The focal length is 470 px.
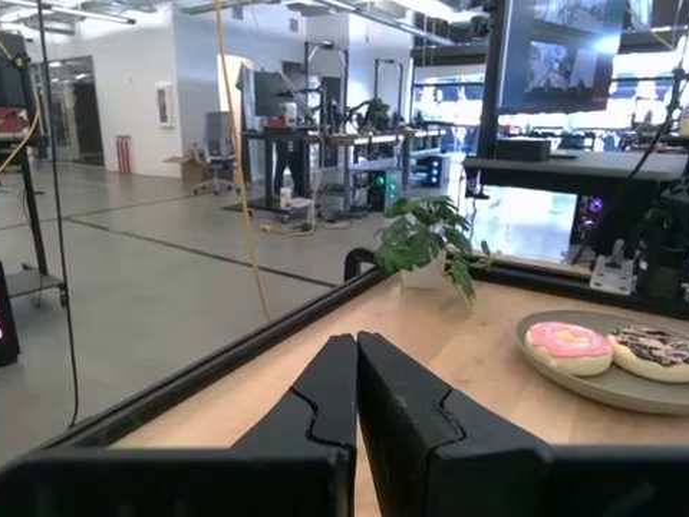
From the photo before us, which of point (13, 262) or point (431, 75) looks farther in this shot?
point (431, 75)

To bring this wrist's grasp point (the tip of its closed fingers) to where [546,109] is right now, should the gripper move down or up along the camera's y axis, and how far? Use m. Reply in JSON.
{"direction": "up", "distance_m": 0.405}

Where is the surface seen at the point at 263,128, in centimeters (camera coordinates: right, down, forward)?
(-75.4, -119.6, 424.7)

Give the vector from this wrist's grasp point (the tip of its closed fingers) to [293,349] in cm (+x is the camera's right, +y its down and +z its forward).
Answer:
(-5.9, 8.2, 40.6)

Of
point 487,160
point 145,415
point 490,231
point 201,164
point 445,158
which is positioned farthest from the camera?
point 201,164

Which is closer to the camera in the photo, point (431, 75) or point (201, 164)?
point (431, 75)

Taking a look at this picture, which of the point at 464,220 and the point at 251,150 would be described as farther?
the point at 251,150

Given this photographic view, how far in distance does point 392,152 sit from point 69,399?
3.760m

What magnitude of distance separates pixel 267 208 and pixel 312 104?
1.123 m

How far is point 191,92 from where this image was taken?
5.412m

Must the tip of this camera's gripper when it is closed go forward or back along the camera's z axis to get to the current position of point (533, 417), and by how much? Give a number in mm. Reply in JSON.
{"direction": "forward", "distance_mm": 305}

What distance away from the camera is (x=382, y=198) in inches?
182.23

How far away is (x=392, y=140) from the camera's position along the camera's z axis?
460.5cm

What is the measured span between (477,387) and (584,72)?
3.982ft

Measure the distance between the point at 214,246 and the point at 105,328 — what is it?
4.738 ft

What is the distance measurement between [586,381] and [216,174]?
5.324 metres

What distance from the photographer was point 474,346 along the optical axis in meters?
0.533

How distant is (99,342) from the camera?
2145 mm

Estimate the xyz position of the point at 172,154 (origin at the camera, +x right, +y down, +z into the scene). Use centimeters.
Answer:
(-210.4, -127.4, 554.2)

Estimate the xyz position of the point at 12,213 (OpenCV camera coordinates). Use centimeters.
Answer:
(-309.0, -42.2, 406.2)

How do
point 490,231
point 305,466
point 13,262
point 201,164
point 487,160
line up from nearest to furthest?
point 305,466, point 487,160, point 13,262, point 490,231, point 201,164

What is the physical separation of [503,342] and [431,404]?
510mm

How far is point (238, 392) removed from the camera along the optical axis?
0.432 m

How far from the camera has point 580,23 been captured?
1271 millimetres

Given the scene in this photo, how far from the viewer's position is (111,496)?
0.035 metres

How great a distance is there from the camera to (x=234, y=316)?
8.010 feet

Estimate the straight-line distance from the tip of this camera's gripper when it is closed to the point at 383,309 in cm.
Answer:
52.2
